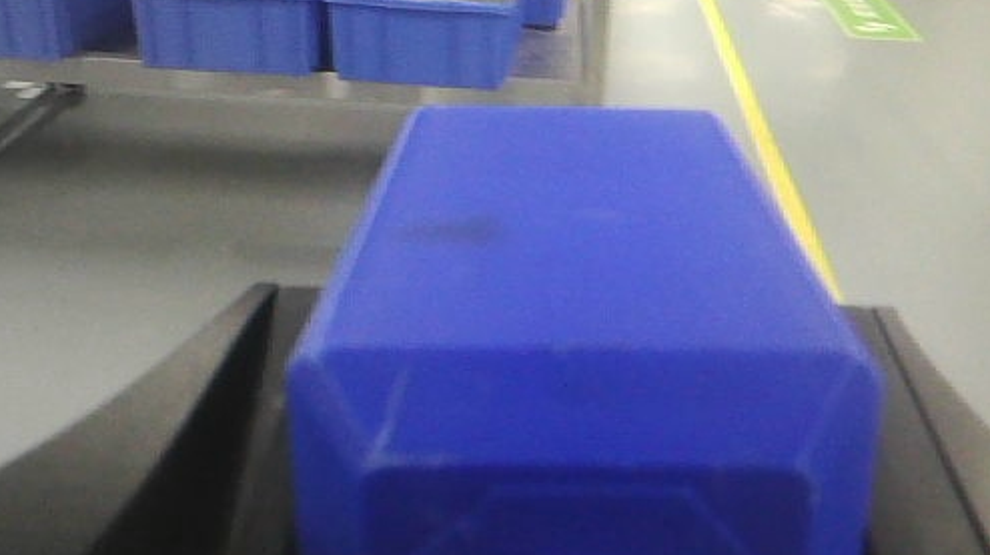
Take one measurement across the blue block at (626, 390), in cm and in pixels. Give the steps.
True size ≈ 4.4 cm
Opposite edges: (287, 390), (878, 390)
Apparent size = 878 - 287 = 591 px
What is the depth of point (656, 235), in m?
0.093
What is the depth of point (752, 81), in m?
2.945
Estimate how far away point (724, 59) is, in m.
3.094
